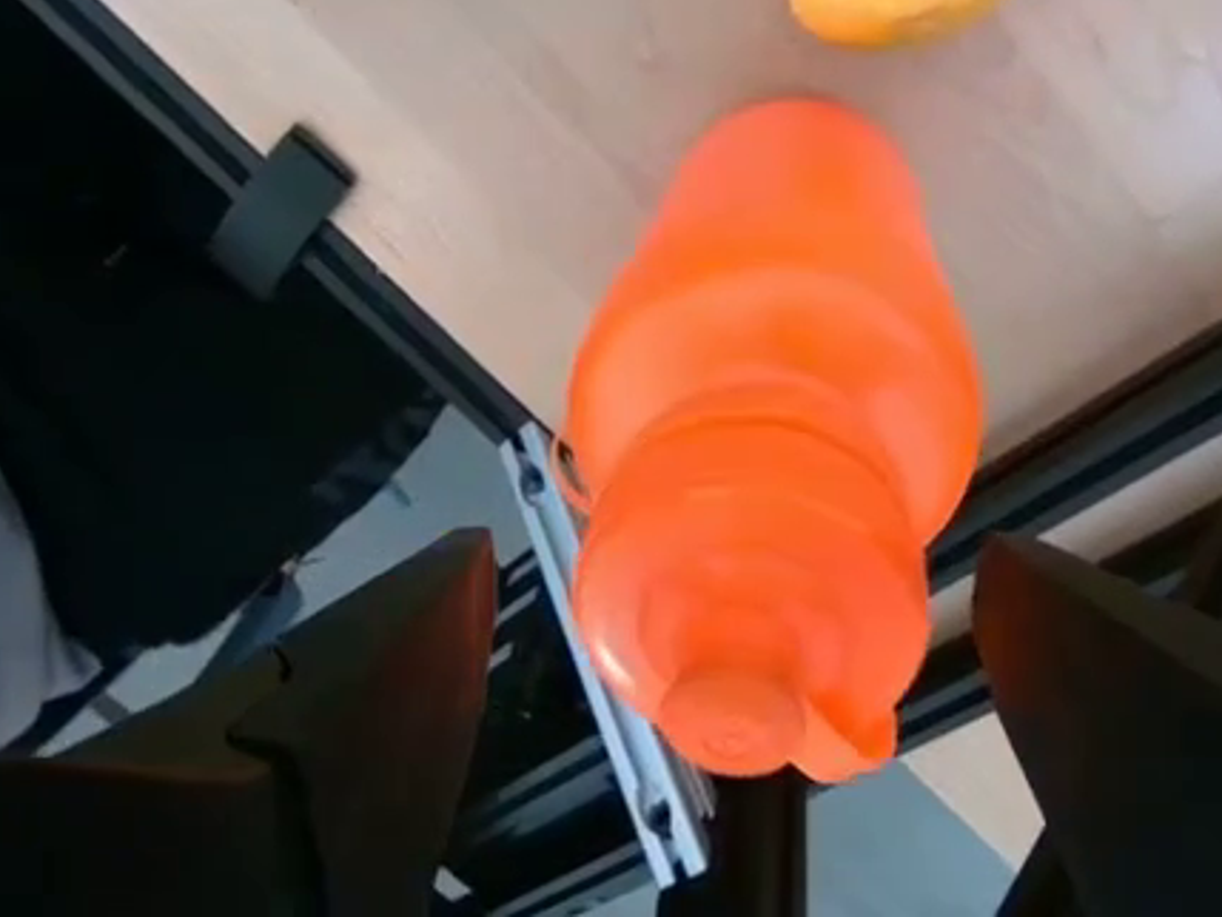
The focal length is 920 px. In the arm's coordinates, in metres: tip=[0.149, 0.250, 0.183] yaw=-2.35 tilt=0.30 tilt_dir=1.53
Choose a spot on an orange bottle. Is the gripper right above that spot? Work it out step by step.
Orange bottle: at (764, 462)
Spot straight below the gripper: (729, 562)
Offset right in the image ≈ 0.002 m
Offset up in the image ≈ 0.008 m
Image right, in the arm's axes = (cos(yaw), sin(yaw)) = (cos(-2.35), sin(-2.35)) = (-0.703, -0.711)
Image up, in the arm's axes = (-sin(yaw), cos(yaw)) = (0.711, -0.703)
Move = offset right × image right + offset up × image up = 0.002 × (-0.703, -0.711) + 0.008 × (0.711, -0.703) = (0.004, -0.007) m
New position = tip + move = (0.149, 0.250) + (0.004, -0.007) = (0.153, 0.243) m
Length of the move = √(0.004² + (-0.007)²) = 0.008 m
Lined up (within 0.02 m)? 0.008 < 0.02, so yes
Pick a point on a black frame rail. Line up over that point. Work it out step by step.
Black frame rail: at (411, 328)
Spot straight below the gripper: (729, 562)
Offset right in the image ≈ -0.128 m
Offset up in the image ≈ -0.068 m, ignoring height (the point only appears above the landing spot because of the viewpoint)
Image right, in the arm's axes = (cos(yaw), sin(yaw)) = (cos(-2.35), sin(-2.35)) = (-0.703, -0.711)
Image up, in the arm's axes = (-sin(yaw), cos(yaw)) = (0.711, -0.703)
Move = offset right × image right + offset up × image up = -0.128 × (-0.703, -0.711) + (-0.068) × (0.711, -0.703) = (0.042, 0.139) m
New position = tip + move = (0.149, 0.250) + (0.042, 0.139) = (0.191, 0.389) m
Length of the move = √(0.042² + 0.139²) = 0.145 m
Lined up to begin with (within 0.02 m)? 0.145 ≥ 0.02, so no
